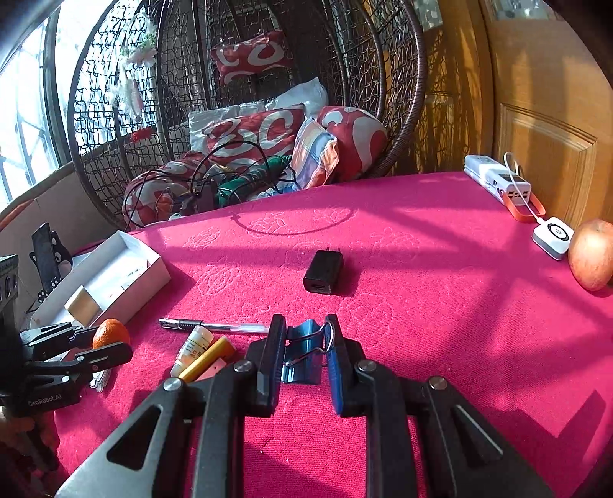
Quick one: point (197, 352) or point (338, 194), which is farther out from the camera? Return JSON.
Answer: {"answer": "point (338, 194)"}
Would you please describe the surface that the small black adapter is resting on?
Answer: It is resting on a bright pink cloth with a faint embossed floral pattern.
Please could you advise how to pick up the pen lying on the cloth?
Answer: Grip it gently across the middle of its barrel.
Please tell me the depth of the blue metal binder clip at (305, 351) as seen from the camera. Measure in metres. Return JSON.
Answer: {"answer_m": 0.117}
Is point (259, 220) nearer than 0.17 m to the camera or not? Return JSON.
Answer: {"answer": false}
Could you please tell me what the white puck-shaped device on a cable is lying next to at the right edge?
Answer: It is lying next to a round, reddish-yellow fruit that looks like an apple.
